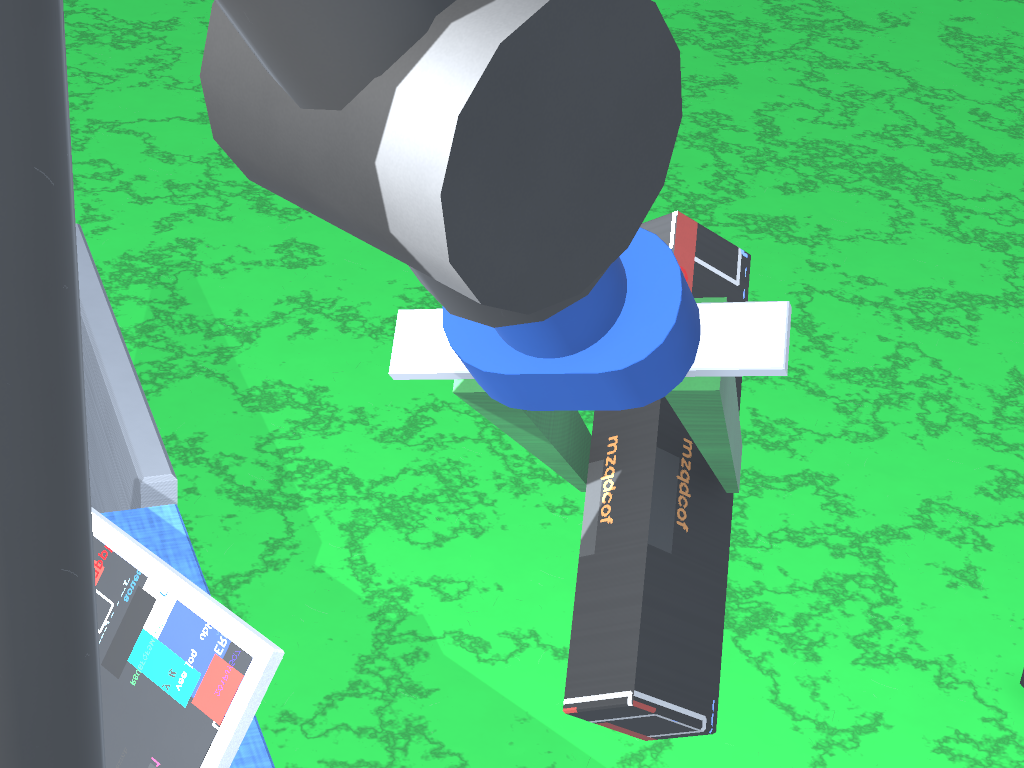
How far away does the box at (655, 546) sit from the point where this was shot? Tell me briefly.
67.2 cm or so.
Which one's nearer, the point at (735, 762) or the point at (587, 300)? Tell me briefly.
The point at (587, 300) is nearer the lens.
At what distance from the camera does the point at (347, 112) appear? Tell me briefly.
I'd say 44.4 cm.
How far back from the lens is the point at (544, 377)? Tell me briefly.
About 57.4 cm.
